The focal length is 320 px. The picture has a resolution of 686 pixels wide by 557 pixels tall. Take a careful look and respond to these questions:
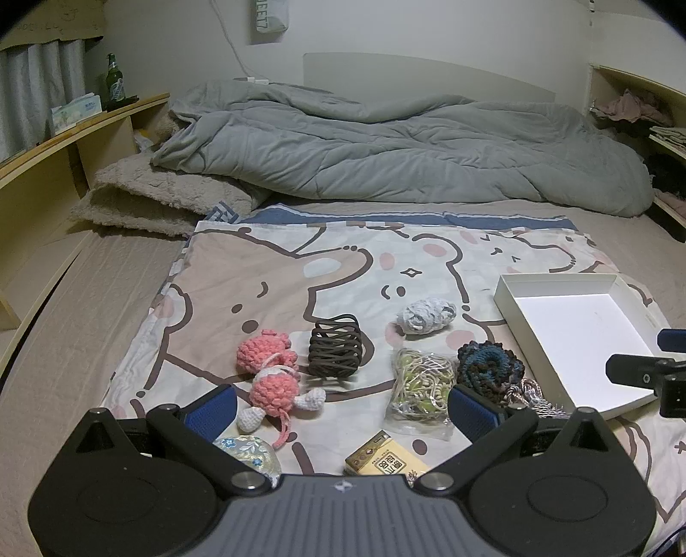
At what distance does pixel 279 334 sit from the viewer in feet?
1.444

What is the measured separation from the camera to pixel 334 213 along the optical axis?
745 mm

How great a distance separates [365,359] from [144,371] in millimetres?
298

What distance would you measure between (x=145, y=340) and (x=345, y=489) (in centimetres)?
44.2

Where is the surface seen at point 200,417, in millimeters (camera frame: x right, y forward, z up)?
(-51, 103, -38)

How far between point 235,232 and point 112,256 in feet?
1.042

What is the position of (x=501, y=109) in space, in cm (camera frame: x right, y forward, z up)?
(60.7, 93.0, 78.2)

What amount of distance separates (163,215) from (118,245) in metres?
0.138

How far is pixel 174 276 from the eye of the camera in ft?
1.652

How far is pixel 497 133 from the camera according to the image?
91.6cm

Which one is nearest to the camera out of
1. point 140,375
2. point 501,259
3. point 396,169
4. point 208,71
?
point 140,375

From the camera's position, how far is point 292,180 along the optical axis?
28.24 inches

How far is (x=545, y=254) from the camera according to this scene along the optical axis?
593mm

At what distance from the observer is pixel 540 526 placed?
4.0cm

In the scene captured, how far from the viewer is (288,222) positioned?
64.3cm

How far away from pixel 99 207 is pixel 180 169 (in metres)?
0.251

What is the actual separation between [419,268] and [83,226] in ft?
2.873

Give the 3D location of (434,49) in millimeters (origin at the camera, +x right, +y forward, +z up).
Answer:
(368, 915, 1053)

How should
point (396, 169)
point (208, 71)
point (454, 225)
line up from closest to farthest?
point (454, 225)
point (396, 169)
point (208, 71)

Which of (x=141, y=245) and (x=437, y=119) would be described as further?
(x=437, y=119)

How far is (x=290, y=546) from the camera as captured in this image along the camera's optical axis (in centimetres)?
4.2

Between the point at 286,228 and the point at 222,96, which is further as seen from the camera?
the point at 222,96
